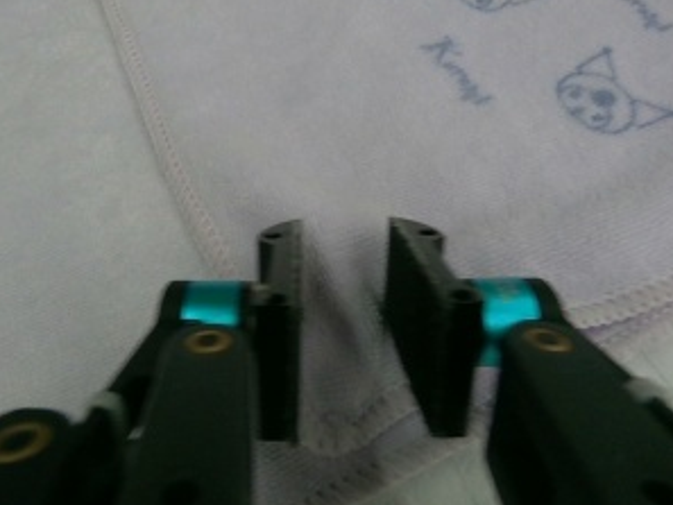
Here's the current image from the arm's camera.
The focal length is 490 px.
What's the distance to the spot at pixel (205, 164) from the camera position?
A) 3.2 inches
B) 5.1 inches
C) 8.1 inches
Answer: B
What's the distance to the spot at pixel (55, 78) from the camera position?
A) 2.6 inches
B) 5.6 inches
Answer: B
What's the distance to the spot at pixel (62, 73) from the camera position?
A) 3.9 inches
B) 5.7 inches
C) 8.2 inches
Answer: B
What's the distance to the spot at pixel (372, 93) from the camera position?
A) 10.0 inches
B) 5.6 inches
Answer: B
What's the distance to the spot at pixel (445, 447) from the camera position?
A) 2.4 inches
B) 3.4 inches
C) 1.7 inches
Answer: B
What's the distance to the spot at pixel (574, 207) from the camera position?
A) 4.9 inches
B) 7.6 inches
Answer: A
